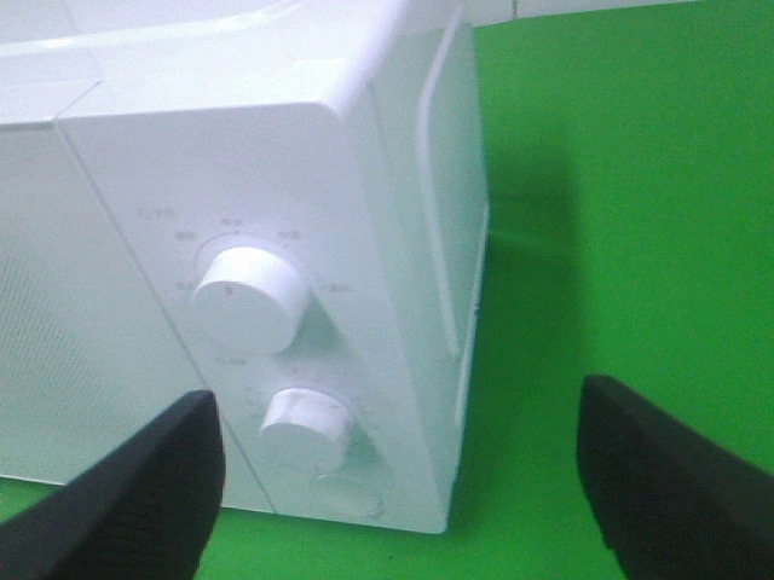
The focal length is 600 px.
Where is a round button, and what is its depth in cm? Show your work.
Pixel: (250, 296)
Endpoints: (203, 276), (298, 323)
Apparent span = √((298 - 203)² + (323 - 276)²) = 106 px
Real span ≈ 3.4 cm
Distance = focal length · real span / apparent span = 600 · 3.4 / 106 = 19.2 cm
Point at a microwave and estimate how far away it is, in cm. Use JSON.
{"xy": [246, 214], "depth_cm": 19.3}
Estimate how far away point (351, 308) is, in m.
0.211
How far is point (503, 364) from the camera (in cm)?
39.7
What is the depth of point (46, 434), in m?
0.317
